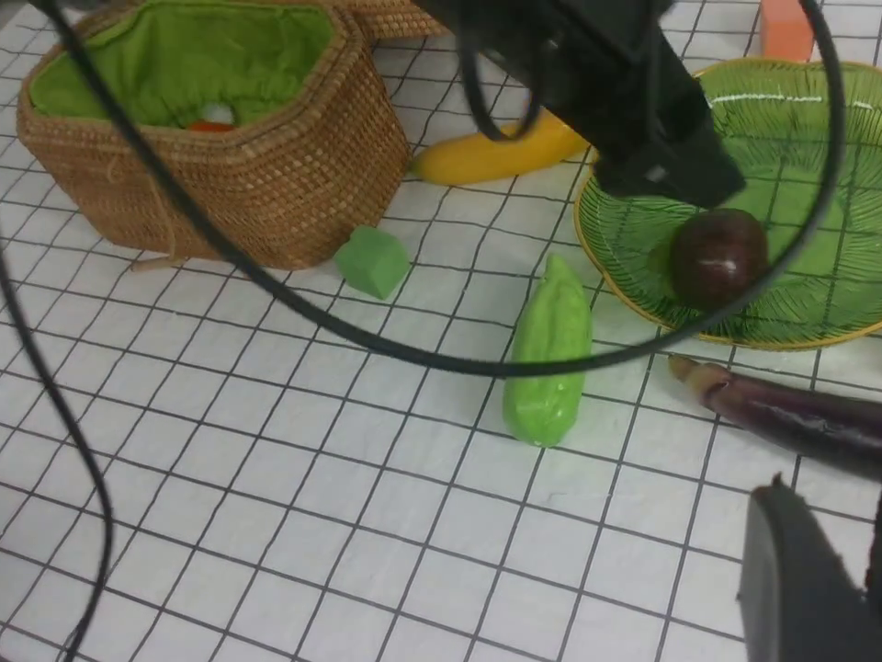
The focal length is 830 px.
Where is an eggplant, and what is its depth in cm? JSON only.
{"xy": [832, 430], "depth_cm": 44.1}
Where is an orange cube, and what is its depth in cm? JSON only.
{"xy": [785, 28], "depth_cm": 62.4}
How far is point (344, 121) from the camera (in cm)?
57.6
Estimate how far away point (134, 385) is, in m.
0.608
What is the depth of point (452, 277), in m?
0.598
